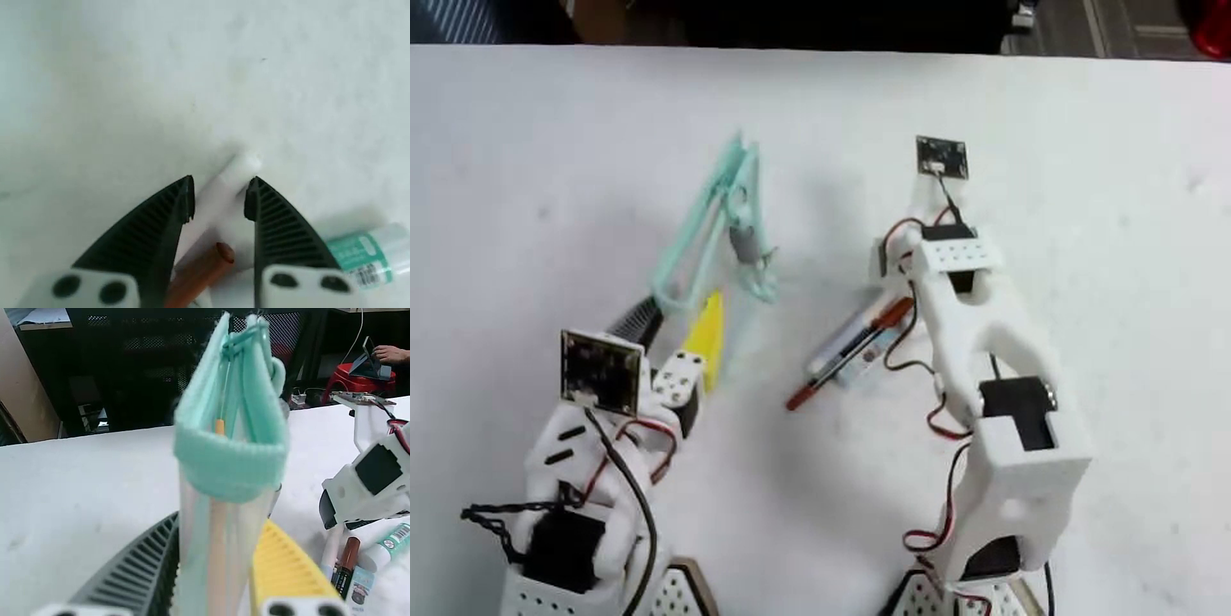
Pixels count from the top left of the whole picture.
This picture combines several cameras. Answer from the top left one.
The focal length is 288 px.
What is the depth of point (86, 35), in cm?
15.3
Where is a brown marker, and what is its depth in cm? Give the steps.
Position in the image: (201, 272)
Opposite edges: (186, 264), (205, 287)
Apparent span = sqrt((205 - 186)**2 + (287 - 264)**2) = 30 px
True span ~ 1.6 cm
Distance = focal length * true span / apparent span = 288 * 1.6 / 30 = 15.4 cm
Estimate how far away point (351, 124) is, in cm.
14.6
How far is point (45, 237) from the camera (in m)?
0.16
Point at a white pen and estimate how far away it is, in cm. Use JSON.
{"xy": [234, 172], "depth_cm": 15.0}
